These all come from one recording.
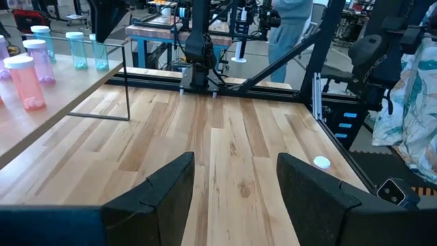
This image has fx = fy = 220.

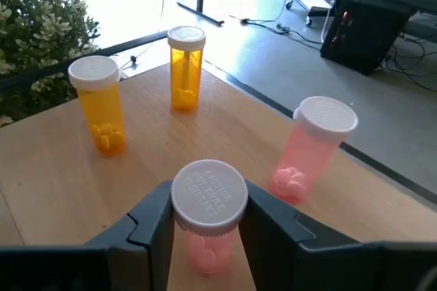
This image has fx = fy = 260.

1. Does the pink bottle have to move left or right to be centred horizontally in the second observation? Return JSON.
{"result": "left"}
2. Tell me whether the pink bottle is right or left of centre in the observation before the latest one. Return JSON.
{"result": "left"}
